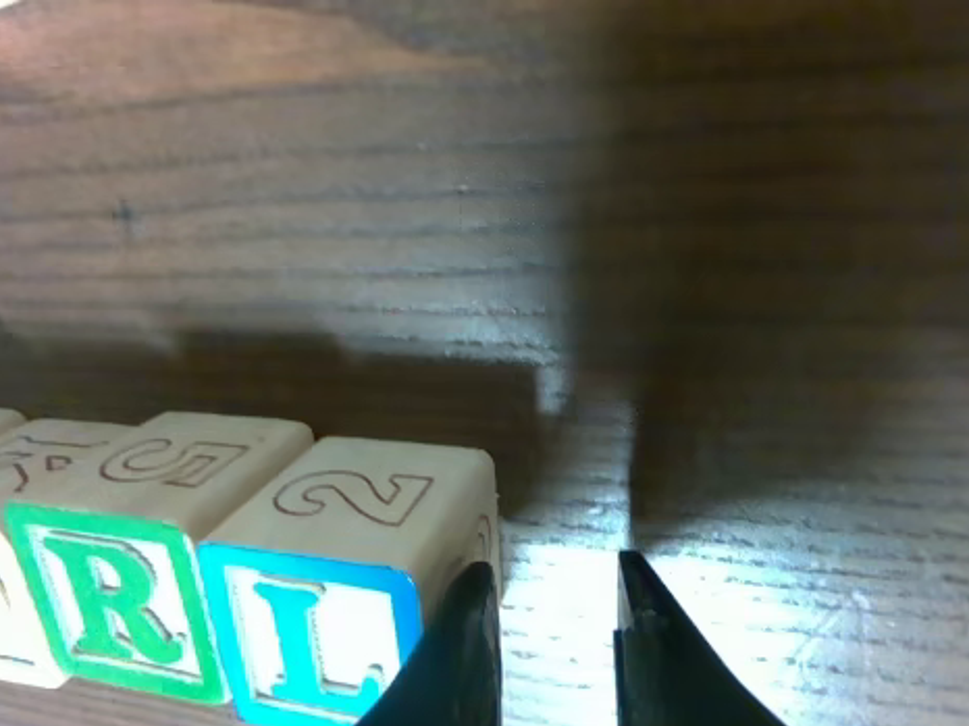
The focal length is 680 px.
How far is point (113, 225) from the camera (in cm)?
10.5
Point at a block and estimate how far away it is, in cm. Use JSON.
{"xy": [333, 560], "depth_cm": 7.8}
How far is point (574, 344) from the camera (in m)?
0.094
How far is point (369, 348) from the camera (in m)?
0.102
